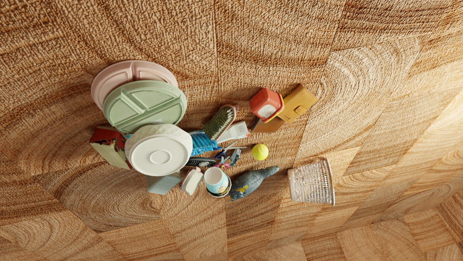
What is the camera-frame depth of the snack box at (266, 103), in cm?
104.4
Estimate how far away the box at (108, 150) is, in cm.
103.0
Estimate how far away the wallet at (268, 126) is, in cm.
117.4
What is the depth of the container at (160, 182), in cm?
126.1
